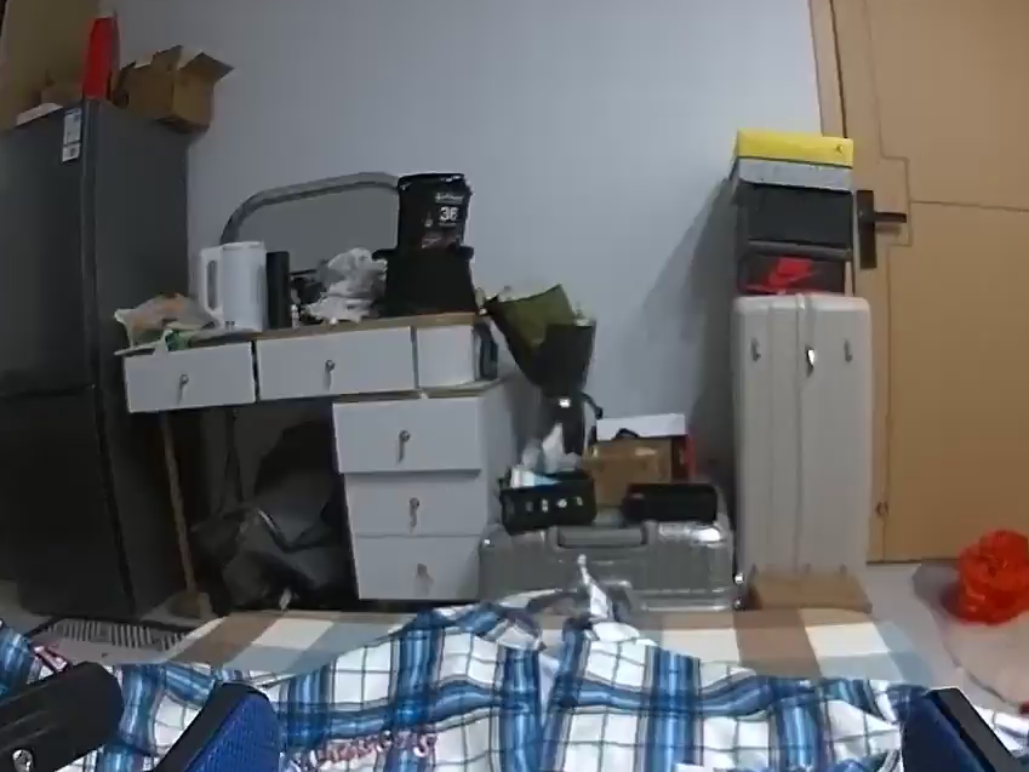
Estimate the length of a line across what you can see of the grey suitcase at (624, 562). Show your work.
Physical size ≈ 45.6 cm
Edges: (479, 562), (732, 562)
Size in pixels = 732 − 479 = 253 px
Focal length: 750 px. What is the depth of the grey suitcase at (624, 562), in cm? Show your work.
Distance from the camera = focal length × physical size ÷ size in pixels = 750 × 45.6 ÷ 253 = 135.2 cm
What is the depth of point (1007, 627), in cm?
150.2
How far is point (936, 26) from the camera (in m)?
1.636
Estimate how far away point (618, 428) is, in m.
1.724
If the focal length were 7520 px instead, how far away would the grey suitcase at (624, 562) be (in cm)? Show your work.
Distance from the camera = focal length × physical size ÷ size in pixels = 7520 × 45.6 ÷ 253 = 1355.4 cm
